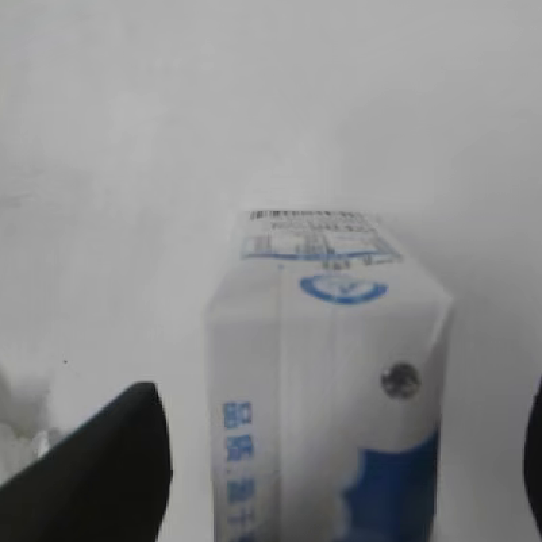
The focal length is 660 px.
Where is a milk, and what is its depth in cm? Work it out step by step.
Position in the image: (315, 334)
Endpoints: (211, 426), (441, 426)
Span in the image = 441 - 211 = 230 px
True span ~ 3.5 cm
Depth = focal length * true span / span in the image = 660 * 3.5 / 230 = 10.0 cm
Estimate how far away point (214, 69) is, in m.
0.186
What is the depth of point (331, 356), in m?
0.095
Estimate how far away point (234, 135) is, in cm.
19.0
